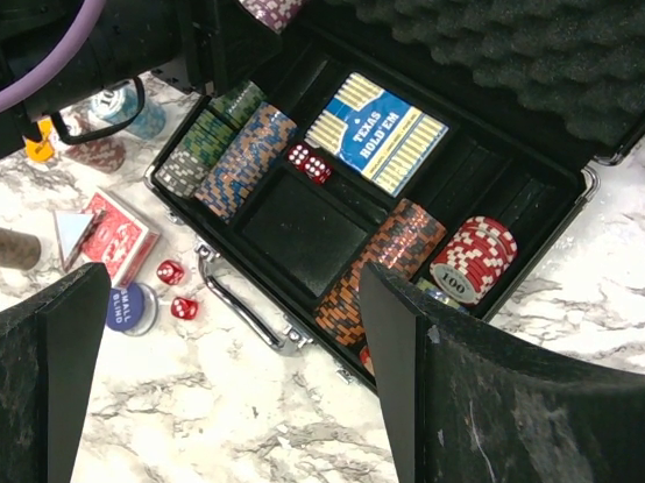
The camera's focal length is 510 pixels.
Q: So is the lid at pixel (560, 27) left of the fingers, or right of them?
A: right
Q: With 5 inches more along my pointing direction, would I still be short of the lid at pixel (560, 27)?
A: yep
